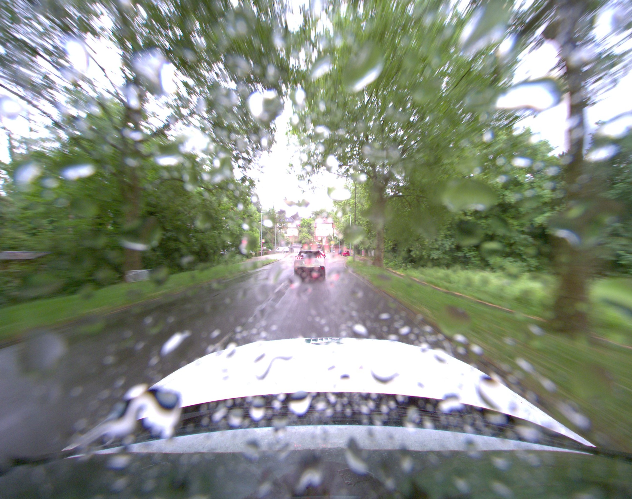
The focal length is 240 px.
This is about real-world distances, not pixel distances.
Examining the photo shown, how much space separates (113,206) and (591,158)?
23.0 m

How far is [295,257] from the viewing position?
13.0m

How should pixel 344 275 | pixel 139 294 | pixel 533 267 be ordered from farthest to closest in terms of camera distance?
pixel 533 267
pixel 344 275
pixel 139 294

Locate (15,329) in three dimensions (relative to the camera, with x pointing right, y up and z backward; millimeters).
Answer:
(-5653, -1484, -4392)

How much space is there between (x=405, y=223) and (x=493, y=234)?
11002mm

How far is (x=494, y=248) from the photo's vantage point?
25.1m

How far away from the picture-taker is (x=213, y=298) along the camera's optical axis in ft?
25.1

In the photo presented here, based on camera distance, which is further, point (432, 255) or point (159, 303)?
point (432, 255)

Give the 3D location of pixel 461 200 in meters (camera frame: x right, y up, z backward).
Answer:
(9.81, 3.26, -16.47)

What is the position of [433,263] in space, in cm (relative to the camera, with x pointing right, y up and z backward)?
(1398, -193, -2928)

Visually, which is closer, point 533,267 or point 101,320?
point 101,320

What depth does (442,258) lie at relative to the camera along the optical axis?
2842cm

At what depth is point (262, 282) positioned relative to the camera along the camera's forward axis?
1126 centimetres

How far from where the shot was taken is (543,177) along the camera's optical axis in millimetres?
22376

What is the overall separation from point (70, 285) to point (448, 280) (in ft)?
86.2

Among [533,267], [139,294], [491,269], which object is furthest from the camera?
[491,269]

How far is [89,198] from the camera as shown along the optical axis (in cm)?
1432

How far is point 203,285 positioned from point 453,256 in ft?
97.1

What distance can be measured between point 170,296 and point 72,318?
3.10m

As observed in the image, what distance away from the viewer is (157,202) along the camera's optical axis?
65.1ft

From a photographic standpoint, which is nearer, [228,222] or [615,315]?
[615,315]

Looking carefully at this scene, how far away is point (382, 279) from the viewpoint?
935cm

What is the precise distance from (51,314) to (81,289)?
11.4m
